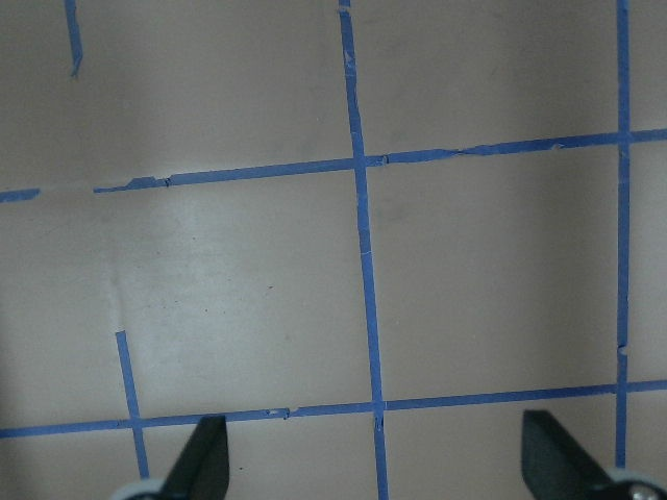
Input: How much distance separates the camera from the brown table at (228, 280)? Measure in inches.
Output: Roughly 18.6 inches.
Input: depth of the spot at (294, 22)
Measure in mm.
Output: It's roughly 432 millimetres from the lens.
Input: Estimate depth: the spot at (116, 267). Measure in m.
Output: 0.472 metres.
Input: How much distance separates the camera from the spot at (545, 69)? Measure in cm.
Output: About 43.3 centimetres from the camera.
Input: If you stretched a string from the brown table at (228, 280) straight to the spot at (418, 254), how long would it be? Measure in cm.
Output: Approximately 18.5 centimetres.
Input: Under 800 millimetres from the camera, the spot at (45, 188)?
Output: yep
